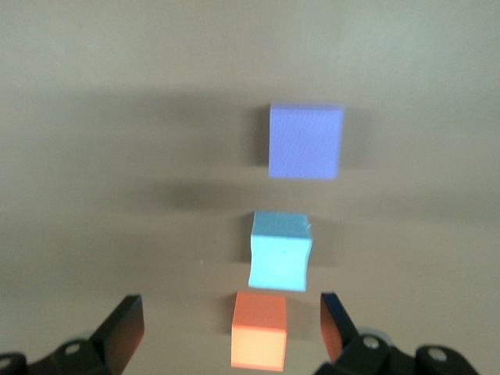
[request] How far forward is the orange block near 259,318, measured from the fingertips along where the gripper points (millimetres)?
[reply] Roughly 193 millimetres ahead of the tips.
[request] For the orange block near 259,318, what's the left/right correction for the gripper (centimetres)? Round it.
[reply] 2 centimetres right or so.
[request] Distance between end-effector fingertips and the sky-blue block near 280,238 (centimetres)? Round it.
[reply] Something like 14 centimetres.
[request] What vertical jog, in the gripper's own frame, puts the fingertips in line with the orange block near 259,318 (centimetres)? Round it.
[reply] Shift 12 centimetres down.
